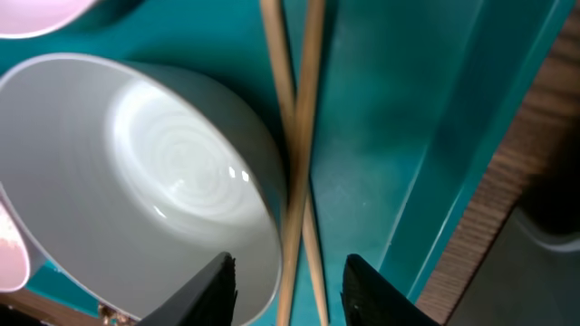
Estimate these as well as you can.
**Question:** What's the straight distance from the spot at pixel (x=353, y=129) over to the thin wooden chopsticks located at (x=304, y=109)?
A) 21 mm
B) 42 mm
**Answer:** A

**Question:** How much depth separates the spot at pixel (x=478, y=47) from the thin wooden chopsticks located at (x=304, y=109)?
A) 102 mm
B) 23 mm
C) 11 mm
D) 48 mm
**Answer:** B

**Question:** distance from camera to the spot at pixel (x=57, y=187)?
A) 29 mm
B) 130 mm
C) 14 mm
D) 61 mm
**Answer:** B

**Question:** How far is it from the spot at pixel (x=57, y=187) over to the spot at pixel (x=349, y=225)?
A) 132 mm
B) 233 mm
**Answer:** A

